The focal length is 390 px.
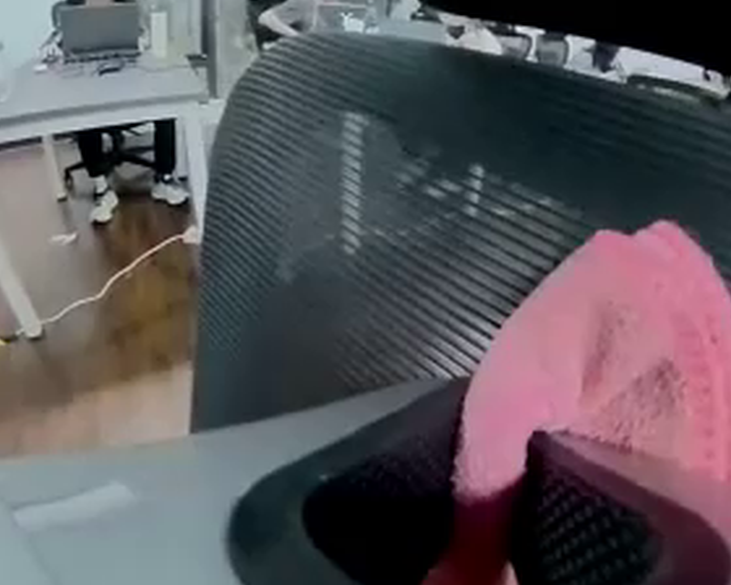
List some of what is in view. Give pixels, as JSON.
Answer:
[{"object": "pink cloth", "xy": [609, 359]}]

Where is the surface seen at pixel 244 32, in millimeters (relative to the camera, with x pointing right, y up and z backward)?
(-1135, 2051, -2890)

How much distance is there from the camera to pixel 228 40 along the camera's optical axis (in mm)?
2889

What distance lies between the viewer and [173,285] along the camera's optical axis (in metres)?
1.590

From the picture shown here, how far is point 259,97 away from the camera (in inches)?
7.63

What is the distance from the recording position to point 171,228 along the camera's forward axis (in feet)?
6.217

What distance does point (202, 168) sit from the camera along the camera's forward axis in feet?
4.177

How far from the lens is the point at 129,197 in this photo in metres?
2.100

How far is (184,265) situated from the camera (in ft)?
5.547

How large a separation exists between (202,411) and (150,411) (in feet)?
3.618

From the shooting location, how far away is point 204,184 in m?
1.311

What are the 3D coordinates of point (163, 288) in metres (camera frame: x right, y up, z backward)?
(-0.790, -0.008, -1.574)

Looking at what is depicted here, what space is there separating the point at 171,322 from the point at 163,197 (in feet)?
3.086
